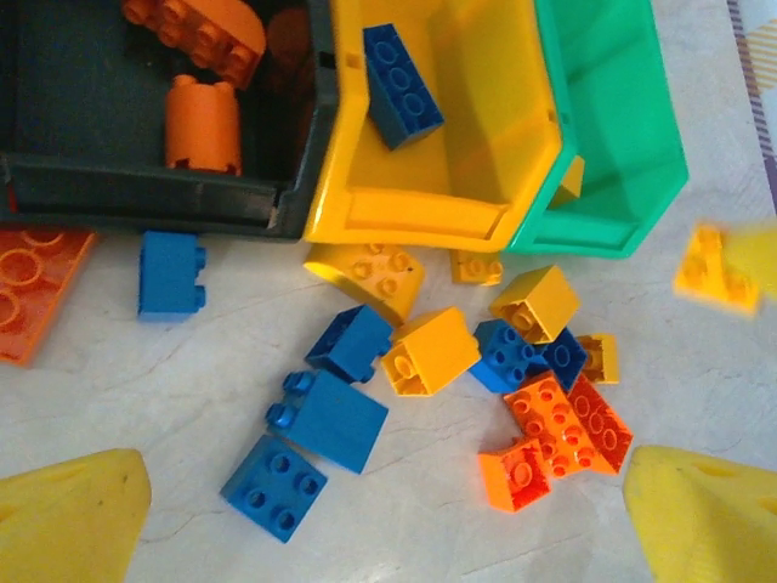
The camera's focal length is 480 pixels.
Okay, the orange brick at (608,431) versus the orange lego at (41,261): which one's closer to the camera? Answer: The orange lego.
Okay, the yellow-orange bin versus the blue brick at (273,488): which one's closer to the camera? Answer: The blue brick.
Does the width of the blue brick at (273,488) exceed 0.08m? Answer: Nope.
distance from the yellow-orange bin at (478,160) to the orange lego at (41,261)? Answer: 0.217m.
